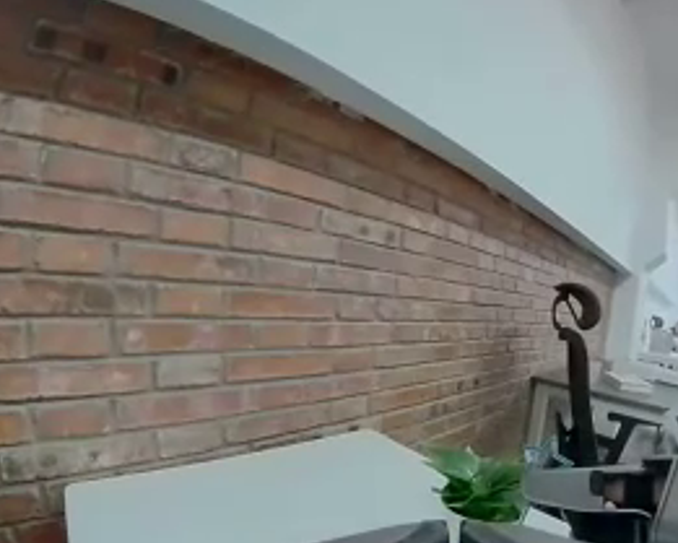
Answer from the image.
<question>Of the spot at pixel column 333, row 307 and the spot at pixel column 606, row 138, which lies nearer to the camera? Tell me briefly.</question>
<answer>The spot at pixel column 333, row 307, it seems.</answer>
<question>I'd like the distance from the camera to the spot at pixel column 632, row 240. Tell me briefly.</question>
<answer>2.218 m, roughly.</answer>
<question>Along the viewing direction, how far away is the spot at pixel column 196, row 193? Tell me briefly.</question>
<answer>It's roughly 0.668 m from the lens.</answer>
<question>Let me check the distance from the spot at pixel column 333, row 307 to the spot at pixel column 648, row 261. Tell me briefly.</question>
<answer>Approximately 2.680 m.</answer>
